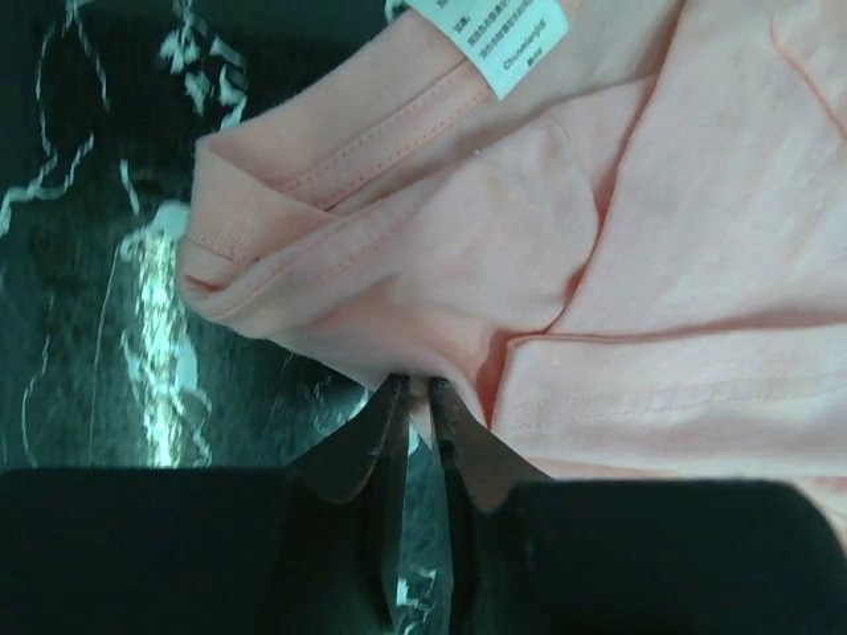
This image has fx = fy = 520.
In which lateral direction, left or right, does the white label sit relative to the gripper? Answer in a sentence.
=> Relative to my fingers, the white label is on my right.
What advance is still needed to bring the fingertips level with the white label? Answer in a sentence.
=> The approach depth from the fingertips to the white label is about 4.9 cm.
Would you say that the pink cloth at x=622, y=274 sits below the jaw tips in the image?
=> No.
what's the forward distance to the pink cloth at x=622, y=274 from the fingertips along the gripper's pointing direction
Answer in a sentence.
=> Along the gripper's pointing direction, the pink cloth lies ahead of the fingertips by 2.4 cm.
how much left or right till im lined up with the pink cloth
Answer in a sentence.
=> The left/right gap between the gripper fingers and the pink cloth measures 5.8 cm right.
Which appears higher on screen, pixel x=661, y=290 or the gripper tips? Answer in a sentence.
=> In the picture, pixel x=661, y=290 appears higher than the gripper tips.
